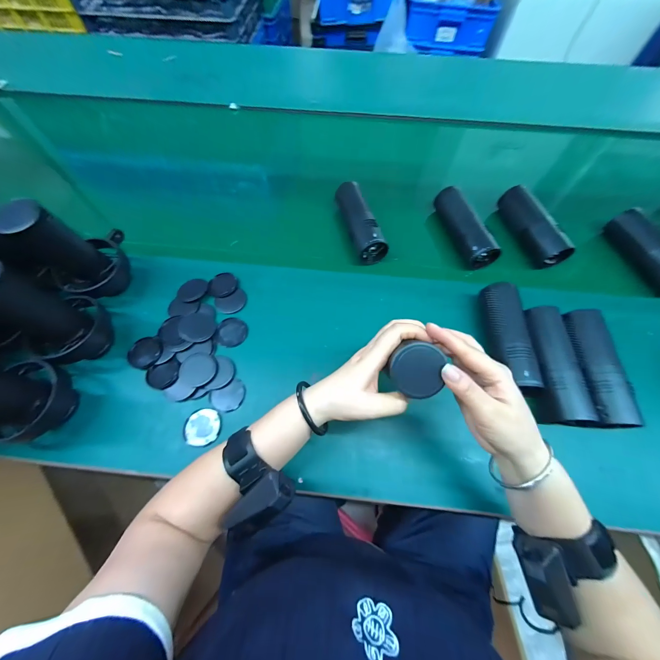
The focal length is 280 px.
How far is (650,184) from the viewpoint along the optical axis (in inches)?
50.46

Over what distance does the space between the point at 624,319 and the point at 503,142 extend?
167.1 centimetres

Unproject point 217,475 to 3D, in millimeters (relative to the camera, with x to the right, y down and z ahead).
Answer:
(-122, 159, 301)

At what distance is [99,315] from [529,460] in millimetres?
553

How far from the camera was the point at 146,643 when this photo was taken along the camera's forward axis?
0.177 meters

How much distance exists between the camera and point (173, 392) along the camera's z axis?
40.1 centimetres

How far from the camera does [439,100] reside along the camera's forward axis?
1.546 m

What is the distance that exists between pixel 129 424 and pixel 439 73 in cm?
201.9

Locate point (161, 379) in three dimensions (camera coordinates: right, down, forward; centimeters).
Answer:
(-24.6, 7.2, 40.4)

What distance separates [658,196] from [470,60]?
1.095 metres

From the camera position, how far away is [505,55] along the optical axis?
1393mm

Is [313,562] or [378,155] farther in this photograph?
[378,155]

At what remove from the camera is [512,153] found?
165.9 centimetres

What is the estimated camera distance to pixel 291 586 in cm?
21.2

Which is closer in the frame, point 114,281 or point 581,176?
point 114,281

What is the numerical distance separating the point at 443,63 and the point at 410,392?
191.6cm

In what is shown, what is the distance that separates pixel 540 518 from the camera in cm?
25.8

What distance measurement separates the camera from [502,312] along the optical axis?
41.2 centimetres

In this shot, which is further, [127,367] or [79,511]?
[79,511]

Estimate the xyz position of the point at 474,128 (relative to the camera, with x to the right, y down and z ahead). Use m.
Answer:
(0.840, -1.168, 1.606)

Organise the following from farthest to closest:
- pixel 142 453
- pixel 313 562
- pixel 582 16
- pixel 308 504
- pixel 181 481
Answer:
pixel 582 16
pixel 308 504
pixel 142 453
pixel 181 481
pixel 313 562

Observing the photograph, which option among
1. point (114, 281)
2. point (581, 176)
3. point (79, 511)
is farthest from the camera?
point (581, 176)

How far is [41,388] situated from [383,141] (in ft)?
6.715
